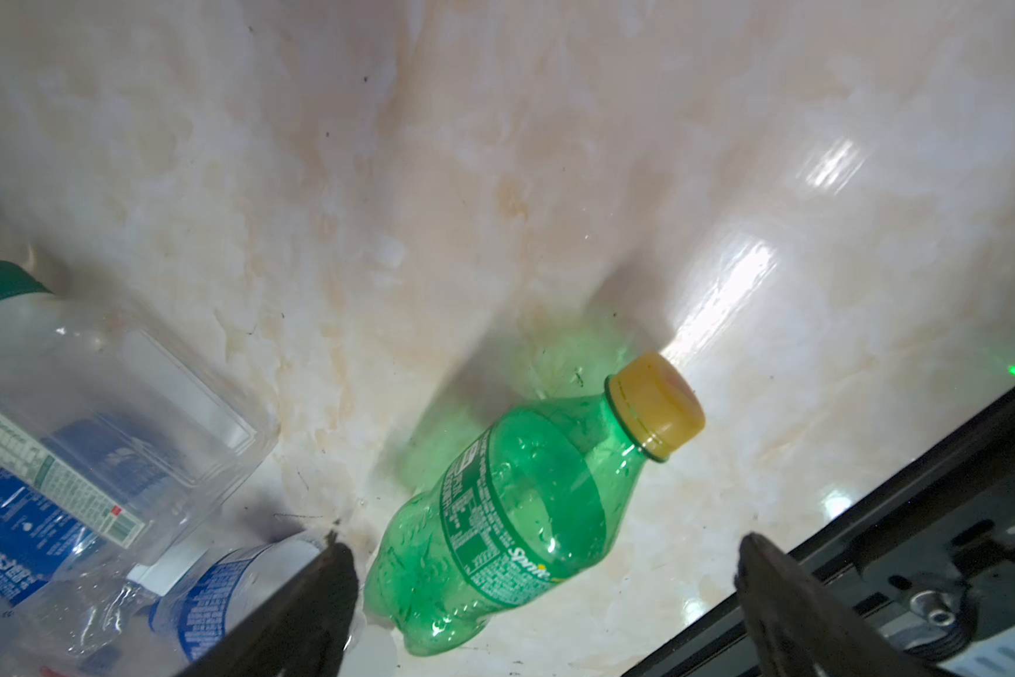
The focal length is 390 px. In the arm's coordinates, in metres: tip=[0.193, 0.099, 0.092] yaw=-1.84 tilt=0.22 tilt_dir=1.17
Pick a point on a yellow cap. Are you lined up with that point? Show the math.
Yellow cap: at (657, 406)
Where the gripper would land: (568, 439)
Gap right in the picture ≈ 0.027 m
Gap up in the picture ≈ 0.016 m
Picture right, in the arm's axes = (cos(yaw), sin(yaw)) = (cos(-1.84), sin(-1.84)) = (-0.266, -0.964)
Picture up, in the arm's axes = (-sin(yaw), cos(yaw)) = (0.964, -0.266)
Move = gap right × picture right + gap up × picture up = 0.027 × (-0.266, -0.964) + 0.016 × (0.964, -0.266) = (0.008, -0.030) m
Target = tip + move = (0.193, 0.099) + (0.008, -0.030) = (0.201, 0.069) m
Length of the move = √(0.008² + (-0.030)²) = 0.031 m
Lined up (within 0.02 m)? 0.031 ≥ 0.02, so no
